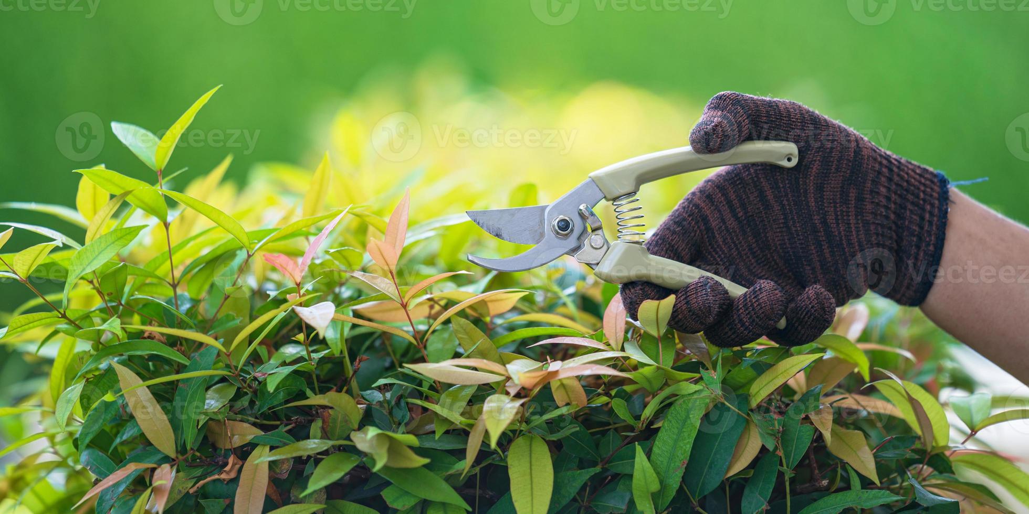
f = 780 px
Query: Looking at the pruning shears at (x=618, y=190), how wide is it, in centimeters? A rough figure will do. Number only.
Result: 6
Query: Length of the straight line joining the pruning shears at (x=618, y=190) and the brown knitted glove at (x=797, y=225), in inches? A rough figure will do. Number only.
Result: 5
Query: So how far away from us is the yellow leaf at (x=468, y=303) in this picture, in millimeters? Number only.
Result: 392
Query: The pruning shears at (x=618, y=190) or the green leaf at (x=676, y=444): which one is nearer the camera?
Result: green leaf
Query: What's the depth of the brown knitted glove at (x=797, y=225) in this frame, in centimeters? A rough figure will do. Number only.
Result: 48
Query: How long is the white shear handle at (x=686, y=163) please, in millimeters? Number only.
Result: 116
